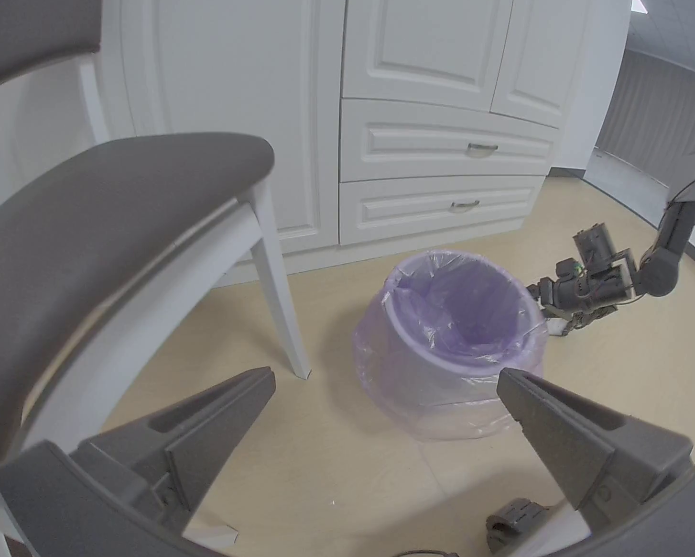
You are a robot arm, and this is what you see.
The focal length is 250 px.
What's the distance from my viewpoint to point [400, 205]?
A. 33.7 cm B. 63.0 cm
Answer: B
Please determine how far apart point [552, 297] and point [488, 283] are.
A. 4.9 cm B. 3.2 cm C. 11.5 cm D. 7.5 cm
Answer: C
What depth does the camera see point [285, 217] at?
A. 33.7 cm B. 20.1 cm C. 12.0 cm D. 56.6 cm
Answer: D
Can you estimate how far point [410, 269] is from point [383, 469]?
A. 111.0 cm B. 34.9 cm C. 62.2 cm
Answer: B
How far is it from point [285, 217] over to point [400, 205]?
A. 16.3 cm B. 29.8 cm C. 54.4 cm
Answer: B
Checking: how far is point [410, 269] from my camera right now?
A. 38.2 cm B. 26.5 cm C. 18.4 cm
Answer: A
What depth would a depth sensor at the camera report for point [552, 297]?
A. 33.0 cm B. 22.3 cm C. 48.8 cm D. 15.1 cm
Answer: A
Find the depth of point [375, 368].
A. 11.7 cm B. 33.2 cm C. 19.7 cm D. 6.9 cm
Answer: B
